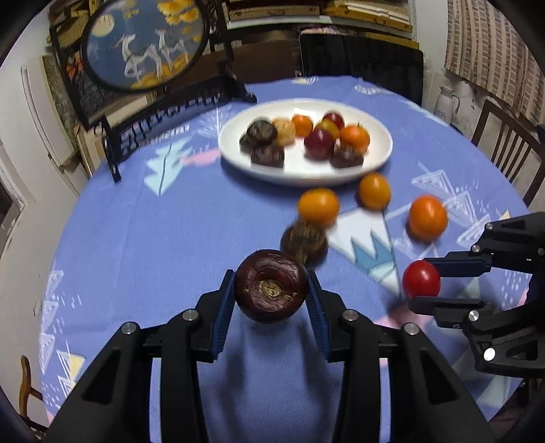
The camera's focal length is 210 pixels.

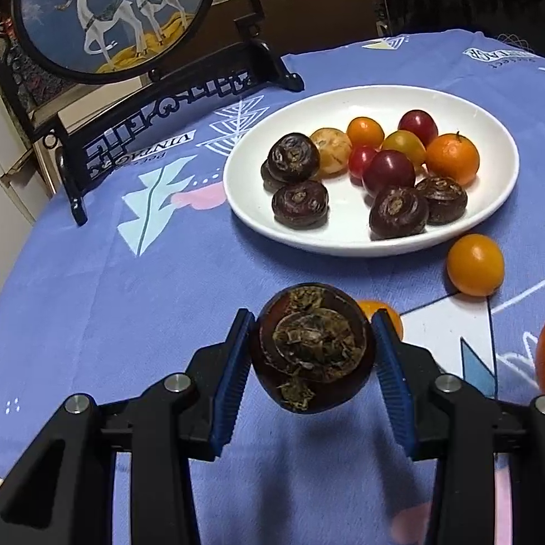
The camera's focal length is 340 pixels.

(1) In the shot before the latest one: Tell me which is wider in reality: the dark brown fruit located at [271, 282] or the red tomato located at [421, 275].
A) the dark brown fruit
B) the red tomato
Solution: A)
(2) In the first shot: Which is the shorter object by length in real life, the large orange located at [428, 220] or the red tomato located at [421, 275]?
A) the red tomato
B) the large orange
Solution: A)
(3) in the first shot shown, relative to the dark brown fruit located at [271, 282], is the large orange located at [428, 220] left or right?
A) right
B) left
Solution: A)
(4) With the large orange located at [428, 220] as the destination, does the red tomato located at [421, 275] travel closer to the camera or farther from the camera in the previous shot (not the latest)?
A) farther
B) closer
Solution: A)
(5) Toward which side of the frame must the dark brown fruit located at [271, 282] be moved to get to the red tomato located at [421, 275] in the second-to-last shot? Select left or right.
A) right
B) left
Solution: A)
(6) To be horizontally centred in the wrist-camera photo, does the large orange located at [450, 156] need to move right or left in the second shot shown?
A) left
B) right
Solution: A)
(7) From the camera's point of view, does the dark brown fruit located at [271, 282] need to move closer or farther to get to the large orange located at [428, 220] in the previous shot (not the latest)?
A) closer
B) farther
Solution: B)
